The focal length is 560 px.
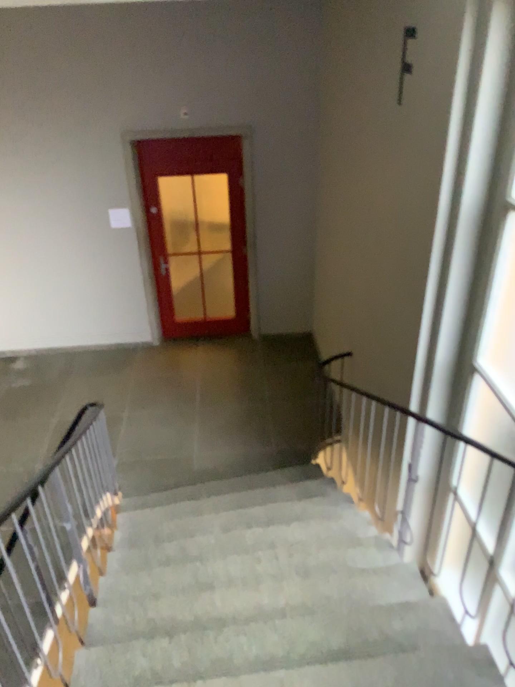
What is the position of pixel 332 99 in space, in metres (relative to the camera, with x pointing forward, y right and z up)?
(4.93, 0.67, 2.08)

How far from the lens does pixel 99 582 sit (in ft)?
9.72

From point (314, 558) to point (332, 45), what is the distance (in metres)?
4.17

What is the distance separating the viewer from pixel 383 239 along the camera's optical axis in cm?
372

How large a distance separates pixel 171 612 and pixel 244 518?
3.62 feet

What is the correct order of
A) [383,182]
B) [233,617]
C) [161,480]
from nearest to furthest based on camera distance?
1. [233,617]
2. [383,182]
3. [161,480]

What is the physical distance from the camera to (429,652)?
2160mm

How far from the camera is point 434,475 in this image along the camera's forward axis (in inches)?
131

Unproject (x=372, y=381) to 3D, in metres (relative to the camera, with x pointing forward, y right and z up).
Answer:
(4.14, 0.86, -0.33)

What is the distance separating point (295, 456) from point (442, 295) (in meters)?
2.36

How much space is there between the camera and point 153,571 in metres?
3.02

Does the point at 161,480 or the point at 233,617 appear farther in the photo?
the point at 161,480

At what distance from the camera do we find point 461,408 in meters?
3.12

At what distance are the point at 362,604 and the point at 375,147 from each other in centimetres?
278

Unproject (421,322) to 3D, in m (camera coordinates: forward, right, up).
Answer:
(3.07, 0.90, 0.08)

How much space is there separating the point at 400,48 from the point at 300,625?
304cm

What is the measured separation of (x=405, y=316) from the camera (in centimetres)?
346

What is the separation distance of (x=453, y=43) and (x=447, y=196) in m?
0.66

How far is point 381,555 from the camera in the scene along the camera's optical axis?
9.75 feet

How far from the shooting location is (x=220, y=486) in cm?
436

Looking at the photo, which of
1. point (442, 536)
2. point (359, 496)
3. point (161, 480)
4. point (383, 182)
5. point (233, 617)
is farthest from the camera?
point (161, 480)

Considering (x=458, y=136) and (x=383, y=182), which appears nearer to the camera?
(x=458, y=136)

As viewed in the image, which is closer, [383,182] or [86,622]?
[86,622]
